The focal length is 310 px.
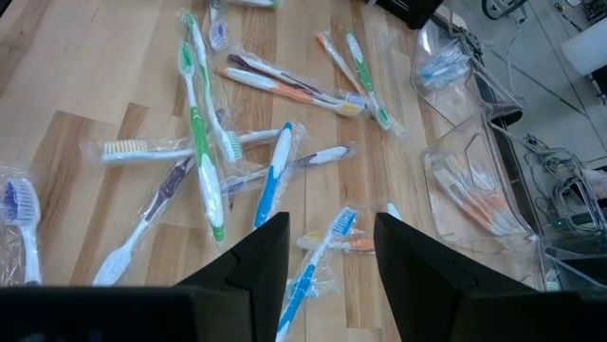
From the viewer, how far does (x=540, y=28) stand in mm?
4483

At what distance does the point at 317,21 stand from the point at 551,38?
5.738 m

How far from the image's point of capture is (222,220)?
0.788 ft

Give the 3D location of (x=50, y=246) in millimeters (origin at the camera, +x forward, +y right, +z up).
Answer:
(197, -163, -48)

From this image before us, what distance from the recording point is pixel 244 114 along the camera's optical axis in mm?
319

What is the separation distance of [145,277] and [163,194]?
0.063 metres

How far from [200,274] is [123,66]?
0.275 m

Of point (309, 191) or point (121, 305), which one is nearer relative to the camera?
point (121, 305)

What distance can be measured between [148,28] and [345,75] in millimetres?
253

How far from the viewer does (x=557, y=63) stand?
4.262 m

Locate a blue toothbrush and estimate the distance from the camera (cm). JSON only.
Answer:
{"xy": [318, 256], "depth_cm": 28.2}

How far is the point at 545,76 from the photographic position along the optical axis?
382.3cm

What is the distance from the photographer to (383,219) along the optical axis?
98mm

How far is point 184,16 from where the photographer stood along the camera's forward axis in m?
0.329

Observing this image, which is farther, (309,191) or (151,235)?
(309,191)

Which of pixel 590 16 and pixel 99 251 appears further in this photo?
pixel 590 16

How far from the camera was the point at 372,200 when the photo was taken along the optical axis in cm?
36.6

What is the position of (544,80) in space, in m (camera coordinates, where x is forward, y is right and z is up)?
(3.739, 2.961, 1.129)
